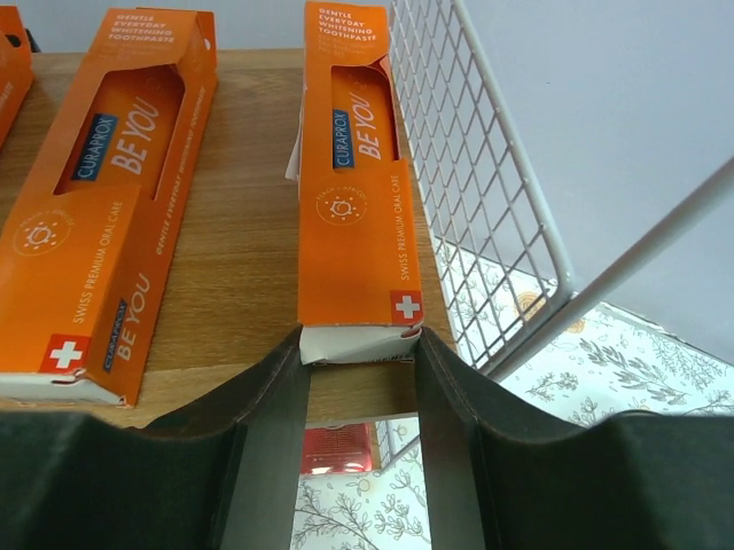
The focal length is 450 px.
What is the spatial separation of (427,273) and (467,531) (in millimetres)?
110

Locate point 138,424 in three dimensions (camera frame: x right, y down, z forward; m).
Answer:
(-0.071, 0.045, 0.138)

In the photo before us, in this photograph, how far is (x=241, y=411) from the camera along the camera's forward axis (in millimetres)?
79

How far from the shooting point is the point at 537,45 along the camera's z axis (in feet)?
1.00

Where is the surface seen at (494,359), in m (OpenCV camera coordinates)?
(0.036, 0.023, 0.129)

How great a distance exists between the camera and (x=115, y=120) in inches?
6.34

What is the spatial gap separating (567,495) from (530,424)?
0.03 meters

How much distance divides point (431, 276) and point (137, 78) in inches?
5.46

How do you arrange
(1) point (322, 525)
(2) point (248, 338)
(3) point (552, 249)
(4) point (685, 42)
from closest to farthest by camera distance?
(3) point (552, 249), (2) point (248, 338), (4) point (685, 42), (1) point (322, 525)

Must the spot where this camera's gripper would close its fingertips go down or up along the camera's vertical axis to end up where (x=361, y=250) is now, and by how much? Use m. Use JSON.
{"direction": "up", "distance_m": 0.028}

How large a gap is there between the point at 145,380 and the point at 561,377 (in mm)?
386

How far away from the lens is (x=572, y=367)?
0.43 metres

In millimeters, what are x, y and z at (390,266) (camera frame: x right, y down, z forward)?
(7, -4, 131)

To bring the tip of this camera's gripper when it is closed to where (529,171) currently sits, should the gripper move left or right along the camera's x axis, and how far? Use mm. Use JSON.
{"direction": "right", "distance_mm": 40}

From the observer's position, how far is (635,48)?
283 mm

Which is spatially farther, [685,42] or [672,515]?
[685,42]

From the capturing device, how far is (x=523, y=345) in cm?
11.3

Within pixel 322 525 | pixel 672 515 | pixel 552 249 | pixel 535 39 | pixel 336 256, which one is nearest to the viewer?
pixel 672 515

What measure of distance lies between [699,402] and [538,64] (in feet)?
1.16

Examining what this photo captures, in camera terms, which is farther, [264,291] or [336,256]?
[264,291]

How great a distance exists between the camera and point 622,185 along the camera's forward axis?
36.8cm

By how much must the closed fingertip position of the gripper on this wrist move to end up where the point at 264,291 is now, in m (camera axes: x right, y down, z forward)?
(-0.036, -0.015, 0.014)

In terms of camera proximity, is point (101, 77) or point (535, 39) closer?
point (101, 77)

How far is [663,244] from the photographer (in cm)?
6.9

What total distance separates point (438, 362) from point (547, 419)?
0.122ft

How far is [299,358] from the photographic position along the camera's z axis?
0.12m

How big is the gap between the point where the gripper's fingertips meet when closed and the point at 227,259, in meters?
0.06
